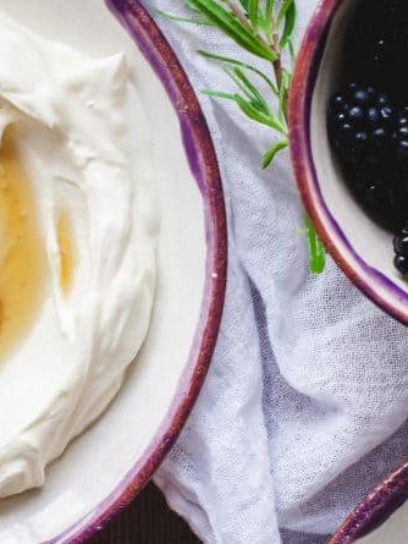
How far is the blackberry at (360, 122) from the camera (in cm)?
86.4
